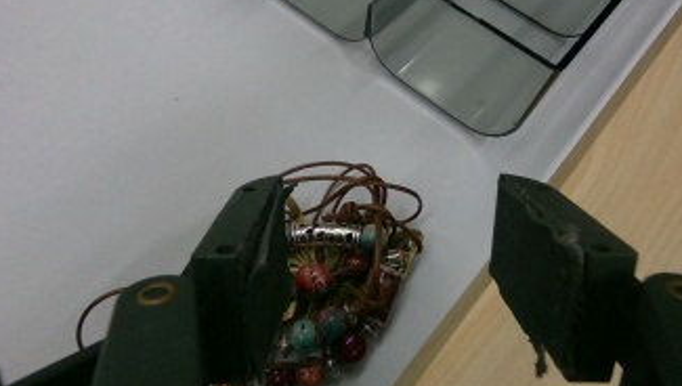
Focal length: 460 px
**Question:** Which one is closer to the lens, point 13,87 or point 567,208, in this image?
A. point 567,208
B. point 13,87
**Answer:** A.

**Question:** how far away is point 368,143 from the camera in this shot
A. 32cm
B. 16cm
**Answer:** B.

**Question:** What's the depth of point 678,145 in this frame?
A. 5cm
B. 18cm
C. 2cm
D. 9cm
**Answer:** B.

